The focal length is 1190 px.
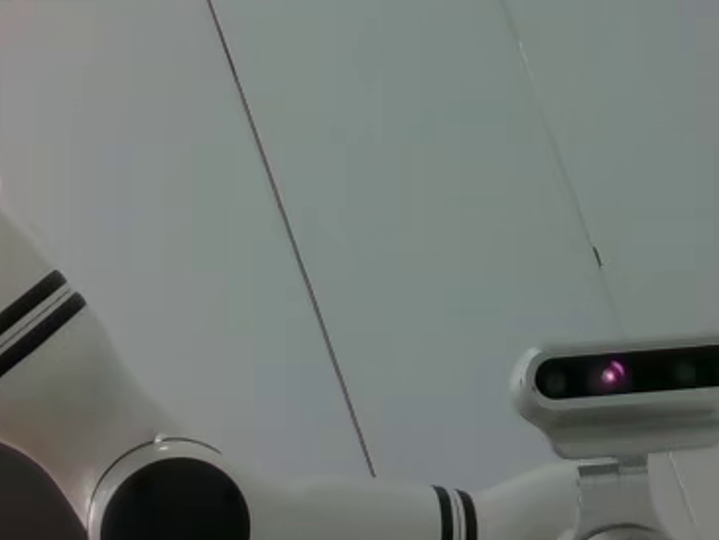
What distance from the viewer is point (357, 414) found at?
59.29 inches

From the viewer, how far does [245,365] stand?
1.54m

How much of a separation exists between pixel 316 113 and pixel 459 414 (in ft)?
1.39

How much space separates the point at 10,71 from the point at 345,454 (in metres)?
0.68

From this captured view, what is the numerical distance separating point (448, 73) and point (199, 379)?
0.50m

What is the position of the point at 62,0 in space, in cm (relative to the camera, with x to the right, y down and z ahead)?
(-39.2, -35.7, 162.0)

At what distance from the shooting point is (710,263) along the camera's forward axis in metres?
1.39

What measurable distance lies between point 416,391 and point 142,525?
3.196 feet

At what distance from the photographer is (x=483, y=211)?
57.88 inches

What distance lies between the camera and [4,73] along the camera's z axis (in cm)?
164.0

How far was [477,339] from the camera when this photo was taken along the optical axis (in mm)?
1470

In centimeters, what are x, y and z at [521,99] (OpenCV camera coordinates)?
(20.0, -21.1, 146.1)

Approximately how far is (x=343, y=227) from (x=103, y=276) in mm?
327

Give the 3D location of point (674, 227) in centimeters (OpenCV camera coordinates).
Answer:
(37.8, -5.1, 140.6)

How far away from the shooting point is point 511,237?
1.46m

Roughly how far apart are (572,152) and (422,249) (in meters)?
0.22

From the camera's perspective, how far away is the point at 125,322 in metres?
1.58

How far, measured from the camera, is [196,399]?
1556mm
